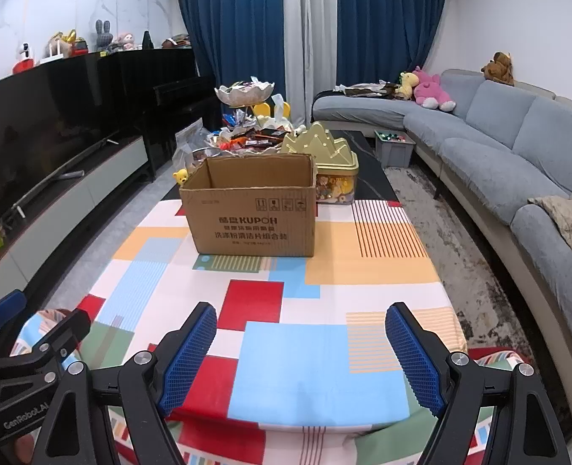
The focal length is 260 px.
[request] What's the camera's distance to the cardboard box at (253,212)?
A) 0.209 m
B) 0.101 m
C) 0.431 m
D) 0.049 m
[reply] C
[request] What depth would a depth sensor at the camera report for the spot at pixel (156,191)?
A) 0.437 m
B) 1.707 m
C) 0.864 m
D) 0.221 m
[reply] B
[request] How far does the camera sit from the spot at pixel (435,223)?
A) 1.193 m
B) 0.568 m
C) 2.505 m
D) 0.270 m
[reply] A
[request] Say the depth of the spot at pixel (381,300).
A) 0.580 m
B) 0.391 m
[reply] B
